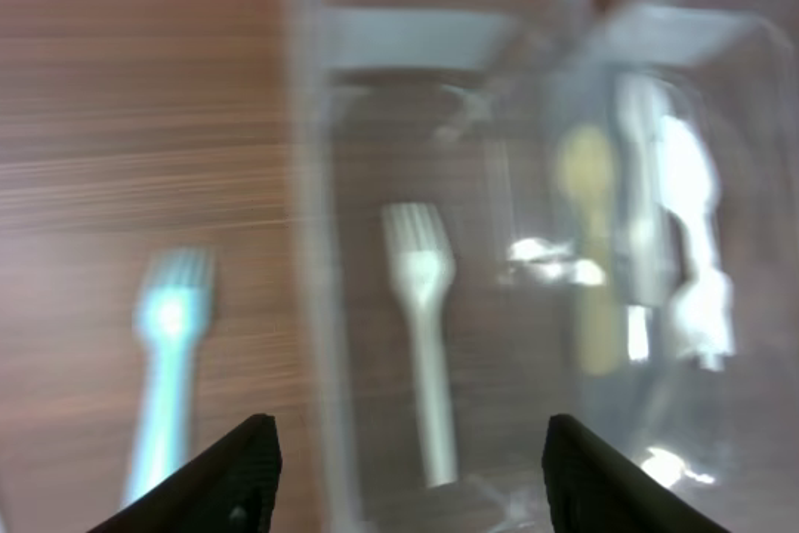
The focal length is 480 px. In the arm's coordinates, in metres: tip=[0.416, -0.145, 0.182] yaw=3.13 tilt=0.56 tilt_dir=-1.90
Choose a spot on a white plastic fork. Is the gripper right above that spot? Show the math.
White plastic fork: at (173, 308)
Going straight down, the gripper lands at: (349, 348)
Offset right in the picture ≈ -0.096 m
Offset up in the picture ≈ 0.022 m
Picture right, in the arm's axes = (cos(yaw), sin(yaw)) = (cos(3.13), sin(3.13)) = (-1.000, 0.012)
Picture up, in the arm's axes = (-sin(yaw), cos(yaw)) = (-0.012, -1.000)
Move = offset right × picture right + offset up × picture up = -0.096 × (-1.000, 0.012) + 0.022 × (-0.012, -1.000) = (0.096, -0.023) m
New position = tip + move = (0.416, -0.145) + (0.096, -0.023) = (0.512, -0.168) m
Length of the move = √(0.096² + (-0.023)²) = 0.099 m
Lined up (within 0.02 m)? 0.099 ≥ 0.02, so no
